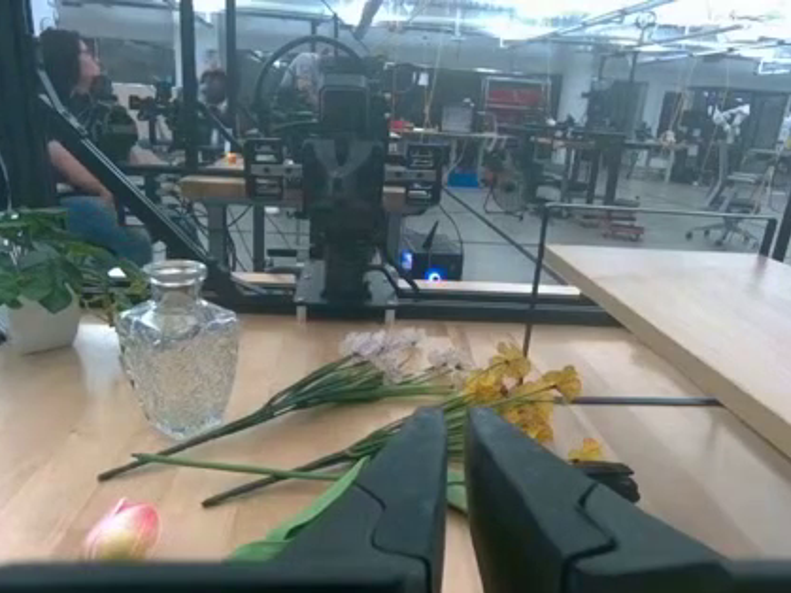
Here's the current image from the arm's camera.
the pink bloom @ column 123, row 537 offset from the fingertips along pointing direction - 16 cm.
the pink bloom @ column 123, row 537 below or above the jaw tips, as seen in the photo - Below.
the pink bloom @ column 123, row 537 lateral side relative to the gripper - Left.
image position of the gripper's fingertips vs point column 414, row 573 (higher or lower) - Higher.
